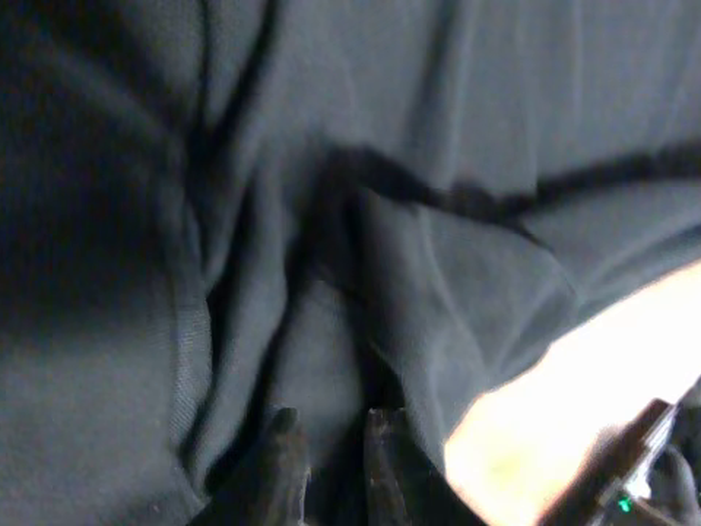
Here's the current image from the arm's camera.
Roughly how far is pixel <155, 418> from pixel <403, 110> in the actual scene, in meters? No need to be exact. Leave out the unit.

0.13

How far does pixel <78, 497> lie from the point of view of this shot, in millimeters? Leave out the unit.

127

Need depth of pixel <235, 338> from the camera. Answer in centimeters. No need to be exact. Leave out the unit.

15

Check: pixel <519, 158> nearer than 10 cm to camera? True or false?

false

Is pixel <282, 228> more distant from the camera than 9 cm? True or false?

true

